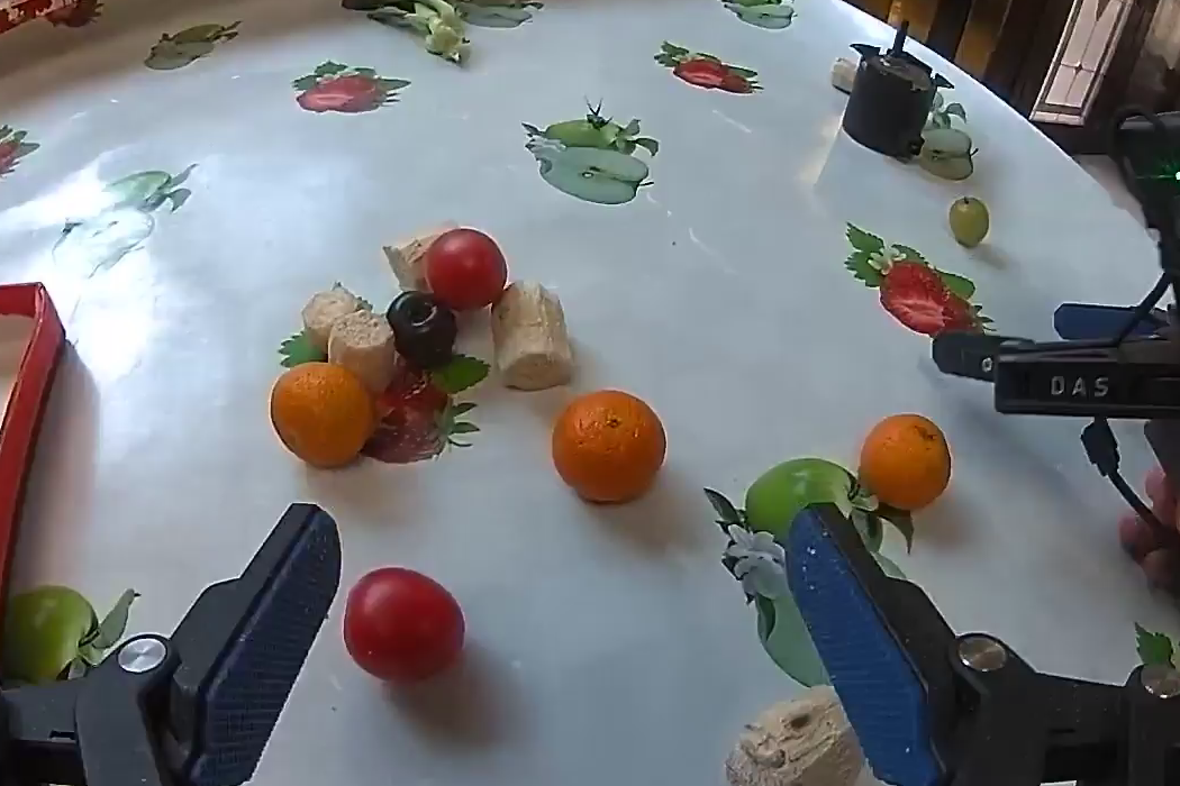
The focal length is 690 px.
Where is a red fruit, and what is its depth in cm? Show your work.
Position in the image: (468, 272)
Opposite edges: (461, 228), (470, 309)
Span in pixels = sqrt((470 - 461)^2 + (309 - 228)^2) = 81 px
Real span: about 3.4 cm
Distance = focal length * real span / span in pixels = 690 * 3.4 / 81 = 29.0 cm
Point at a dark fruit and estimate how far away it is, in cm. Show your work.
Position in the image: (424, 327)
Opposite edges: (412, 291), (436, 365)
Span in pixels = sqrt((436 - 412)^2 + (365 - 291)^2) = 78 px
Real span: about 3.0 cm
Distance = focal length * real span / span in pixels = 690 * 3.0 / 78 = 26.5 cm
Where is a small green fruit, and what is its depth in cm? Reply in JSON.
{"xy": [967, 216], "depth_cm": 36.0}
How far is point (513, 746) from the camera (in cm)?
17.4
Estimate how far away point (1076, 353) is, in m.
0.19
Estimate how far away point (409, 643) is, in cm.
16.8
